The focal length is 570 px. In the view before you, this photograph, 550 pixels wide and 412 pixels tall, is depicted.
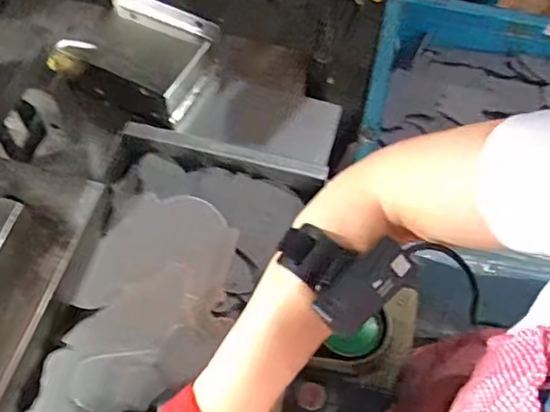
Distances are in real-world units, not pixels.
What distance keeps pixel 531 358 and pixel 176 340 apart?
32.3cm

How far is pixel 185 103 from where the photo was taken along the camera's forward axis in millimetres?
755

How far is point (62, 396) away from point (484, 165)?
1.210ft

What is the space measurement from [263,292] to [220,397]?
0.077m

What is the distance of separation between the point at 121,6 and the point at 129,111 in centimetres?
15.8

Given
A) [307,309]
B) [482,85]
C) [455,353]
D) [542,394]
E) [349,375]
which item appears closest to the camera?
[542,394]

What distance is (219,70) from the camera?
783 mm

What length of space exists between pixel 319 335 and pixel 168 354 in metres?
0.169

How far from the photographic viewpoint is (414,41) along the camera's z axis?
148.9 centimetres

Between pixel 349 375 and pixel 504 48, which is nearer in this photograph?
pixel 349 375

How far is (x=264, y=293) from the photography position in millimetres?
410

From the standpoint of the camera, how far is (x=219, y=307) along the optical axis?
0.546m

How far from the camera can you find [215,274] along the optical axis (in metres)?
0.557

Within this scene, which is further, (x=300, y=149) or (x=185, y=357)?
(x=300, y=149)

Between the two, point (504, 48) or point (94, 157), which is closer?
point (94, 157)

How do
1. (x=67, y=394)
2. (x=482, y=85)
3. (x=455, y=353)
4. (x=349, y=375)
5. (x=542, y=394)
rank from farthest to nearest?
1. (x=482, y=85)
2. (x=349, y=375)
3. (x=455, y=353)
4. (x=67, y=394)
5. (x=542, y=394)

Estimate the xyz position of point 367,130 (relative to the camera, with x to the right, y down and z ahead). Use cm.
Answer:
(22.0, -17.9, 135.3)

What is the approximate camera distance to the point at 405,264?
1.211 ft

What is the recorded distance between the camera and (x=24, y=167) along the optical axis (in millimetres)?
520

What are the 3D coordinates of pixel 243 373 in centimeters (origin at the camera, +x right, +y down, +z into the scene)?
(-2.1, 11.4, 38.7)

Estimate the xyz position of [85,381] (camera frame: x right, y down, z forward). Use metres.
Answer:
(-0.157, 0.145, 0.472)

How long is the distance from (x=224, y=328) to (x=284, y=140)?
30.0 cm

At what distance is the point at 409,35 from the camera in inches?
57.71
